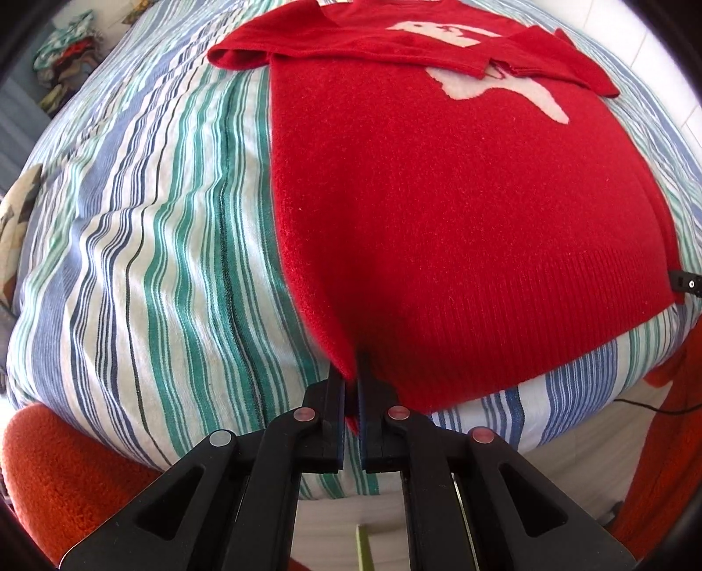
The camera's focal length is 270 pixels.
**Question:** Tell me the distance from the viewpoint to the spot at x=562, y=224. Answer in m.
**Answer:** ~0.105 m

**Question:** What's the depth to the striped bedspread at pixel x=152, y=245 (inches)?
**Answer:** ~4.5 in

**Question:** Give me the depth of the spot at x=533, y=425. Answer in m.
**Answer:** ~0.088 m

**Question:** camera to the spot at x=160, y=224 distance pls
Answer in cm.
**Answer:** ~12.1 cm

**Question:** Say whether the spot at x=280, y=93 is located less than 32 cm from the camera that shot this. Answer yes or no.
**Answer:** Yes

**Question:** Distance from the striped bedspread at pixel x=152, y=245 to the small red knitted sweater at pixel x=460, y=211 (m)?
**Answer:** ~0.155 m

